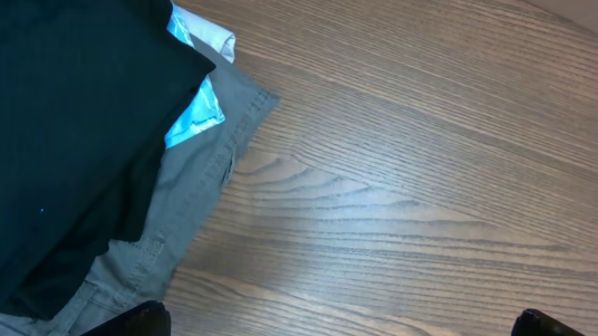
In the end effector's own frame, reaching the black fabric at (95, 76) takes a move of 146mm to the left, 41mm up and 149mm forward.
With respect to the fingers, the grey garment at (127, 278) is located on the left.
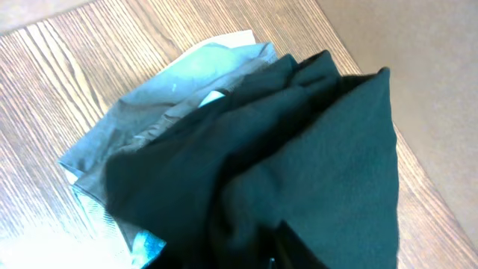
With respect to the fingers, the grey garment at (145, 112) is located on the left.
